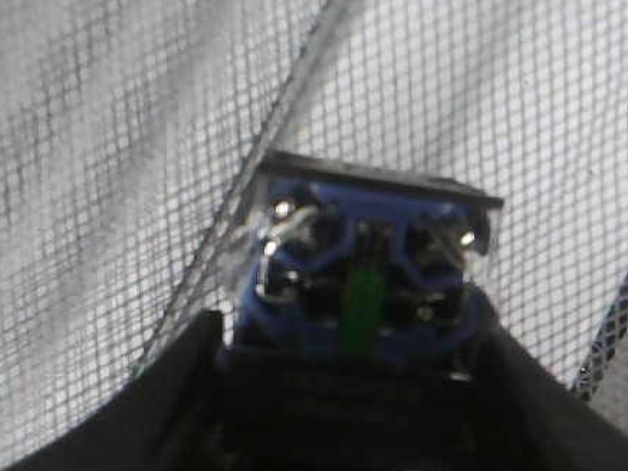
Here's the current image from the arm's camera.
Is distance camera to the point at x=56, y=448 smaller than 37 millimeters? no
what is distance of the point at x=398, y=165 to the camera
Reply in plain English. It's about 246 millimeters away.
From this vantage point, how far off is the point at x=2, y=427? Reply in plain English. Depth: 252 millimeters.
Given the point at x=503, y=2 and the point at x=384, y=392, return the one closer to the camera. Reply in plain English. The point at x=384, y=392 is nearer.
